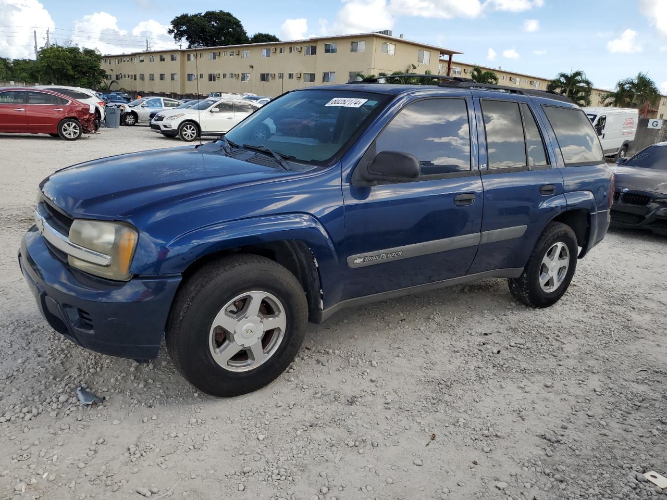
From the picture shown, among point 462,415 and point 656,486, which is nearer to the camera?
point 656,486

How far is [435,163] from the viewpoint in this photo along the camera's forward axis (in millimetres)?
3561

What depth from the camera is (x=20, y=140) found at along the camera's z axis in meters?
15.5

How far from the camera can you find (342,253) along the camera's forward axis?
3145 mm

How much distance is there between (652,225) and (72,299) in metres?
8.20

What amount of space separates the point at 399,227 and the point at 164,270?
4.94 feet

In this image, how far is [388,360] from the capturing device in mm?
3600

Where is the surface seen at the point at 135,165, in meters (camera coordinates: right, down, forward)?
(-1.24, -0.53, 3.27)

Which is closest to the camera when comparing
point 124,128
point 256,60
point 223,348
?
point 223,348

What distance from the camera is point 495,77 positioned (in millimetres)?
43969

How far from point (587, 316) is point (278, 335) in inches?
118

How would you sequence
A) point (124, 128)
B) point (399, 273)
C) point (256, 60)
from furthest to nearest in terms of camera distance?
point (256, 60), point (124, 128), point (399, 273)

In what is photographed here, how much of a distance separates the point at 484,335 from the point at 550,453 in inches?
56.4

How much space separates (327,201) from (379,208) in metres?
0.38

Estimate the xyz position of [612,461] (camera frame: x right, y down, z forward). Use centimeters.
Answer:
(144, 109, 270)

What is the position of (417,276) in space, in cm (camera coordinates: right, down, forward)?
(59, 18, 364)

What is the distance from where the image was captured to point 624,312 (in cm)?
480

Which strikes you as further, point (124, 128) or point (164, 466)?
point (124, 128)

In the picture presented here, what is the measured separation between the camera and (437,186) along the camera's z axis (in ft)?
11.6

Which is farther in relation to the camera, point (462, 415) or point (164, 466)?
point (462, 415)

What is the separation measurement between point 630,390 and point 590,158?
2.28m

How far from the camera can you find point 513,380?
344 cm

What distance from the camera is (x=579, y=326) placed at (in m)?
4.39
